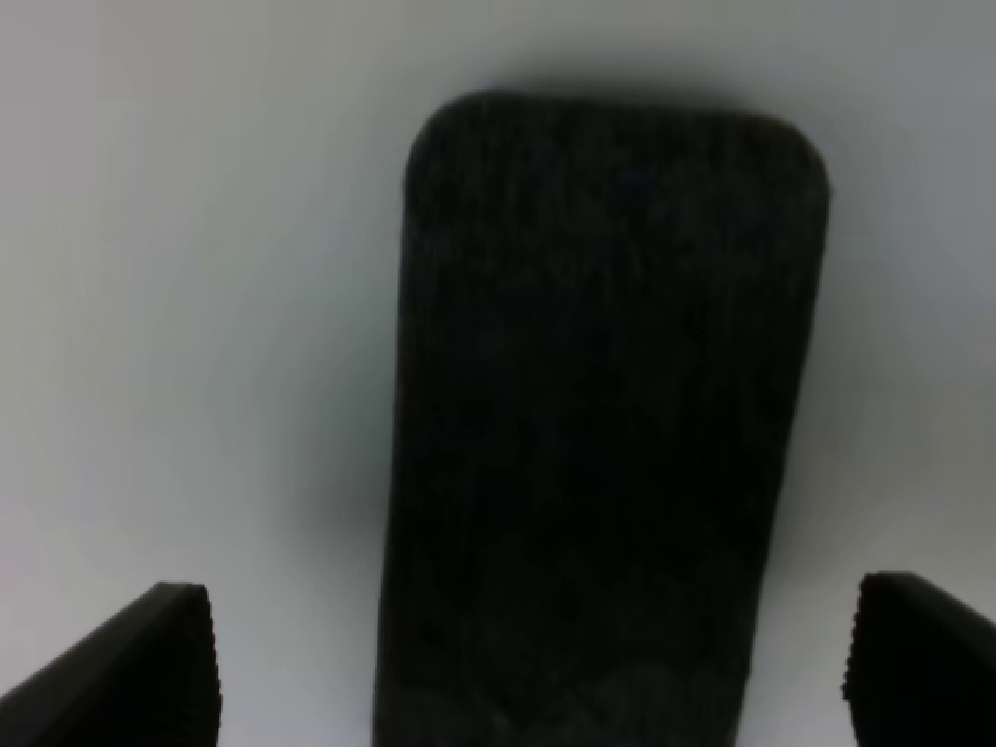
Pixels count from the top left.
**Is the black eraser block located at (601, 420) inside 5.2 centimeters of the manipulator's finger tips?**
yes

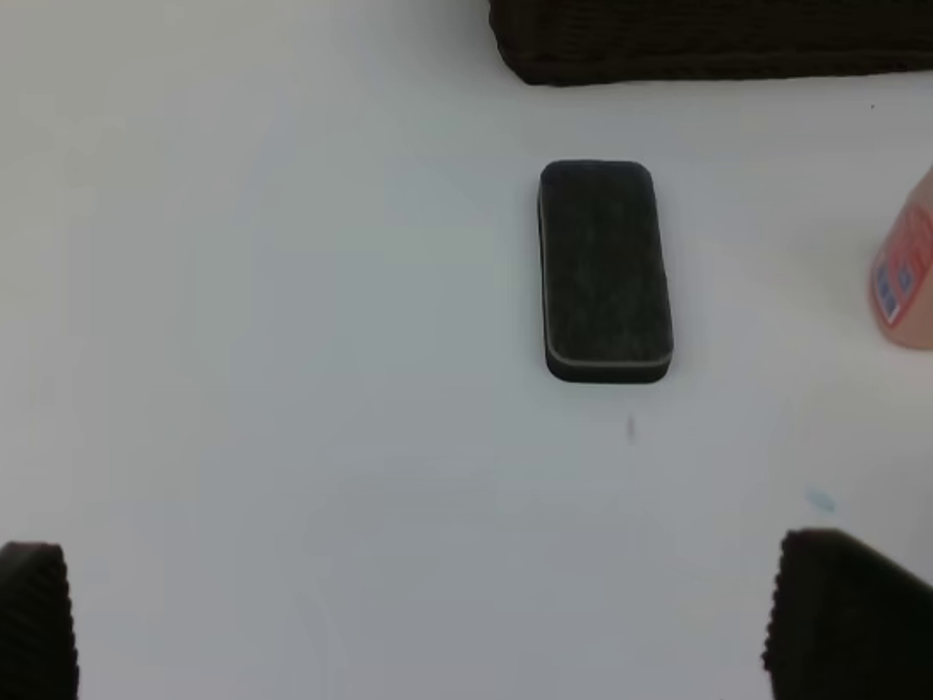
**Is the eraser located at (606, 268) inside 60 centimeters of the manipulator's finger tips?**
yes

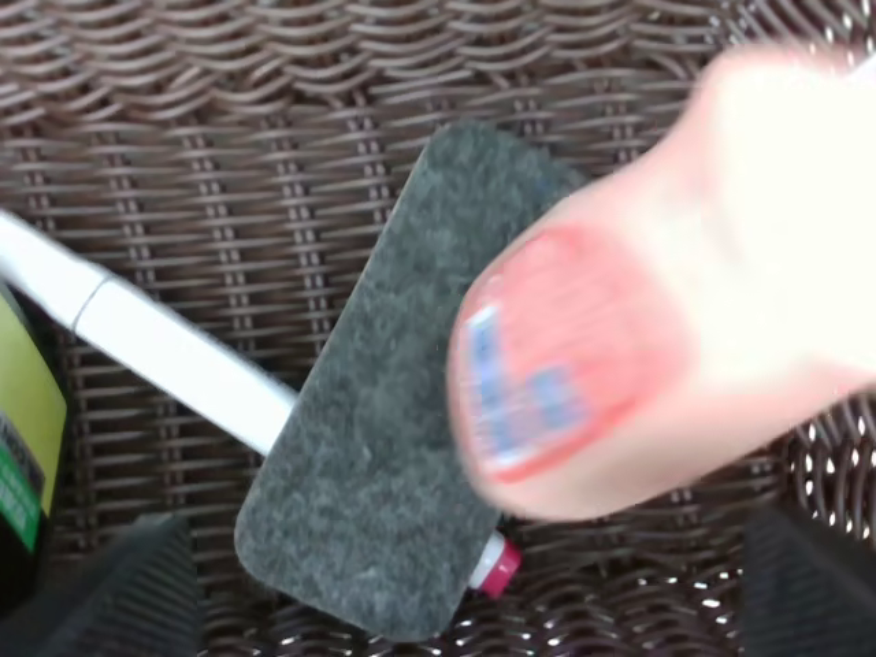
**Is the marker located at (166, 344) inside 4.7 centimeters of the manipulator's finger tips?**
no

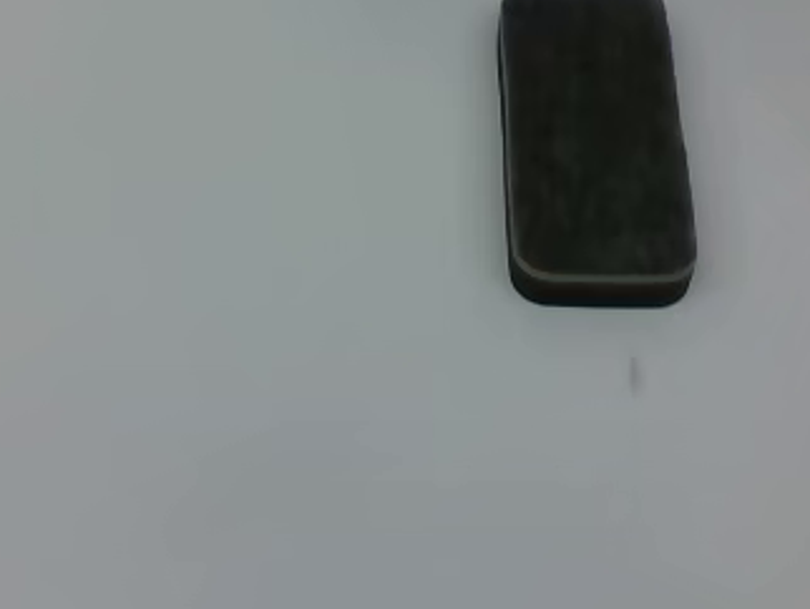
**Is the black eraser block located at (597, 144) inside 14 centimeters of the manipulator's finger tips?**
no

